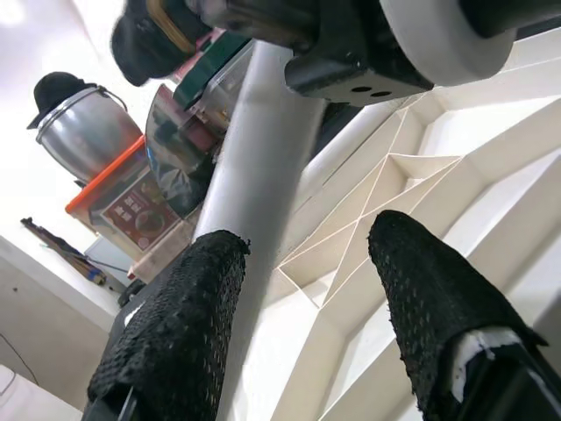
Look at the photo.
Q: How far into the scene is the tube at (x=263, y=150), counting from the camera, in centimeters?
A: Somewhere near 15.2 cm.
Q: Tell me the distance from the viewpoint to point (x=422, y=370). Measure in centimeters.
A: Roughly 6.7 cm.
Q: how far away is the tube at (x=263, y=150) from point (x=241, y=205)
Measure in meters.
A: ~0.025 m
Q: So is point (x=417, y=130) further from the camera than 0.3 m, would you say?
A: yep
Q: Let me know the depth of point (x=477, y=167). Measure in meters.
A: Estimated at 0.278 m.
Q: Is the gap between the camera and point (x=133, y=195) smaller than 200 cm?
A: yep
